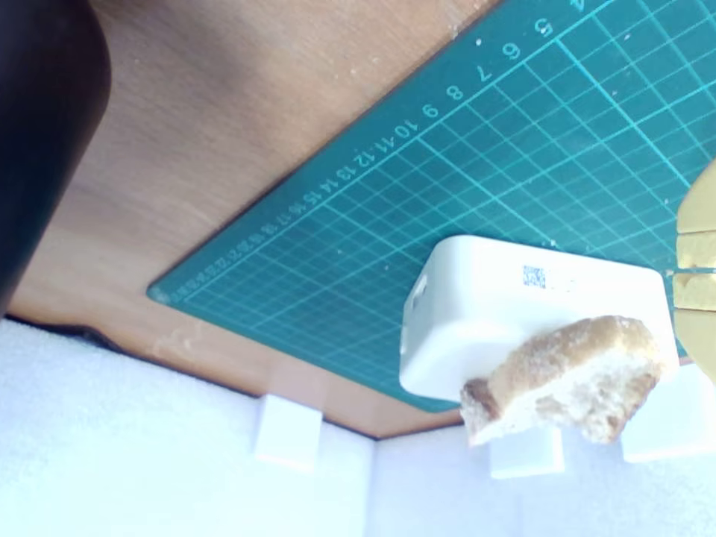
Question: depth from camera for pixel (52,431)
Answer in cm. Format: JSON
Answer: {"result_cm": 45.4}

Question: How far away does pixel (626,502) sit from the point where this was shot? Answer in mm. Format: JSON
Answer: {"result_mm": 409}

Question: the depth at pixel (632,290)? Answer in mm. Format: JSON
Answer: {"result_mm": 296}

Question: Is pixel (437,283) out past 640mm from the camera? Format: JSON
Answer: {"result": false}

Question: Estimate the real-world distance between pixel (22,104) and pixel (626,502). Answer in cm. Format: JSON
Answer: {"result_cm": 44.1}

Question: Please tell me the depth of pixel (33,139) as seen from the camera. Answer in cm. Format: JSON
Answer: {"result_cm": 15.7}

